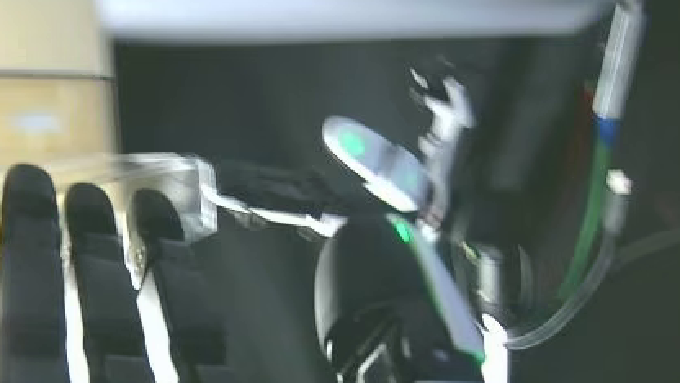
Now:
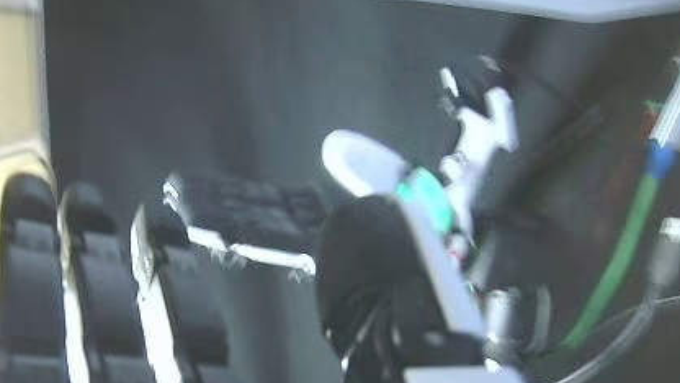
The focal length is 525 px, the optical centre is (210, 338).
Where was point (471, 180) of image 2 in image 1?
[444, 155]
